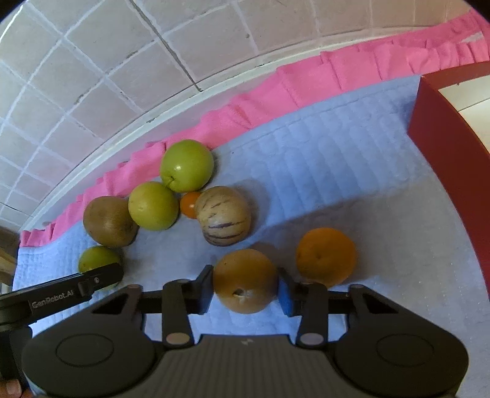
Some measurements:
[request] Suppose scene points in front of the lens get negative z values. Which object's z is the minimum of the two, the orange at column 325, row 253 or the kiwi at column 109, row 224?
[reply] The kiwi.
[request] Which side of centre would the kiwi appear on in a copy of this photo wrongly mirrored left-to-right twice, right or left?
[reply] Left.
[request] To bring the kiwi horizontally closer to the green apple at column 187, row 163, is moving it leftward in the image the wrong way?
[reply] Yes.
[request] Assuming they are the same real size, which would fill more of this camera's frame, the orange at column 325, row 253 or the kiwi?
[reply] The orange.
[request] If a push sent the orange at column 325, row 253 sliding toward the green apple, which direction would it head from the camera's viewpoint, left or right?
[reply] Left.
